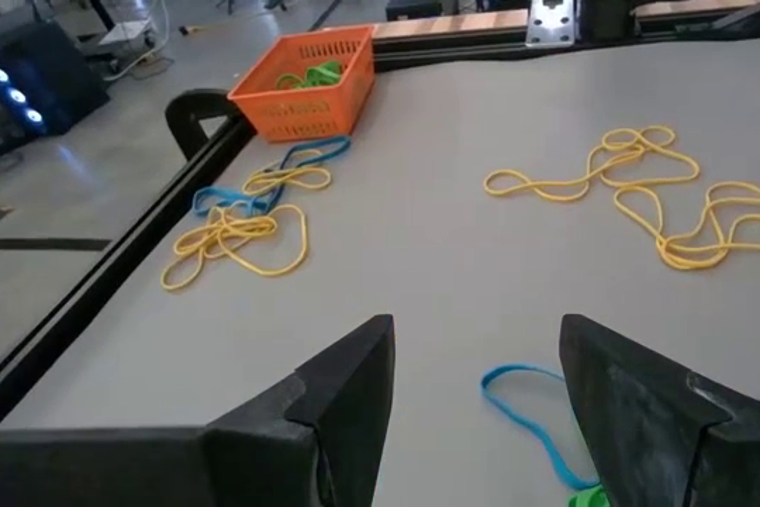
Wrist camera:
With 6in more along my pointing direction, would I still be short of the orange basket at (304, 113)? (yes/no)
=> yes
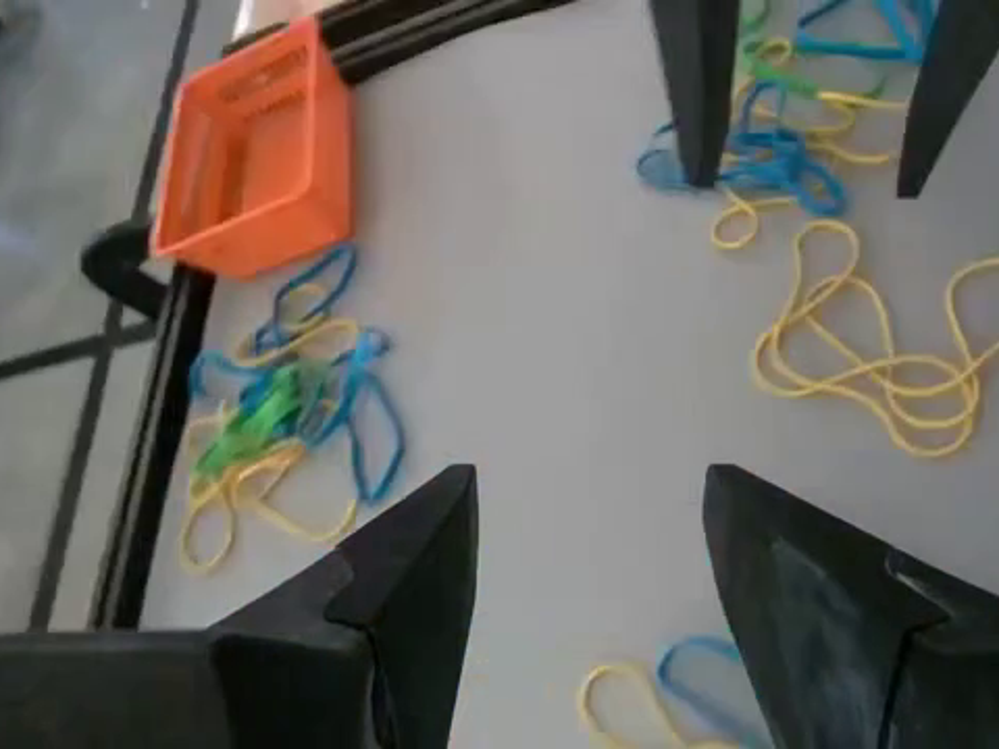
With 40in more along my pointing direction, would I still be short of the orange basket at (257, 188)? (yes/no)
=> no
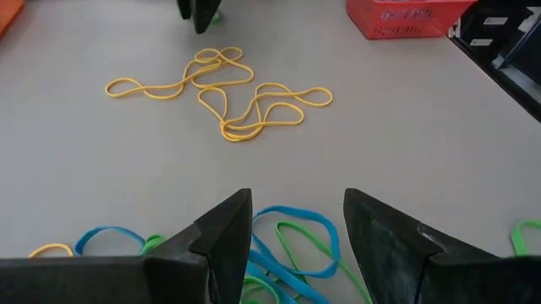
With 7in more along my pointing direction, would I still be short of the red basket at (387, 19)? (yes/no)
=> yes
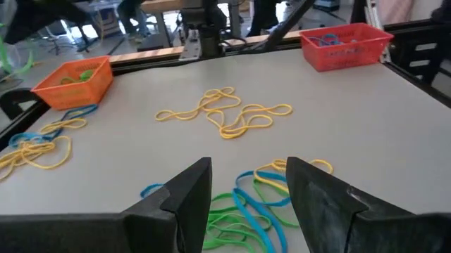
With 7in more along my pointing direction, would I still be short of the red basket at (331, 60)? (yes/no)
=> yes
